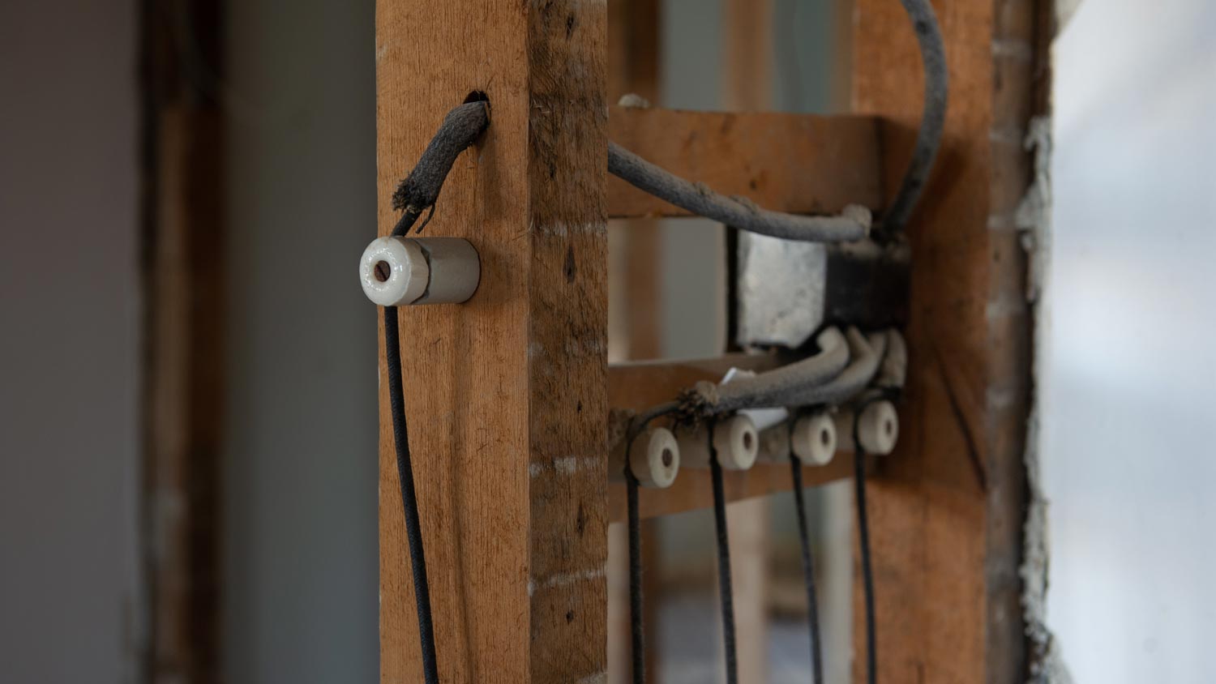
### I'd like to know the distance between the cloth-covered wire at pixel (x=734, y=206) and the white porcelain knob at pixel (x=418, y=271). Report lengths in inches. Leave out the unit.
8.6

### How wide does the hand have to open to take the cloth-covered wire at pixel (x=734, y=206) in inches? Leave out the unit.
0.6

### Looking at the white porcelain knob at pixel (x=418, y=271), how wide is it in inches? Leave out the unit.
1.2

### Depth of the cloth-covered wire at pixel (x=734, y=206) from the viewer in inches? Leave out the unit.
34.9

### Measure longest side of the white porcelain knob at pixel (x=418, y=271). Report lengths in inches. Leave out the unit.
2.4

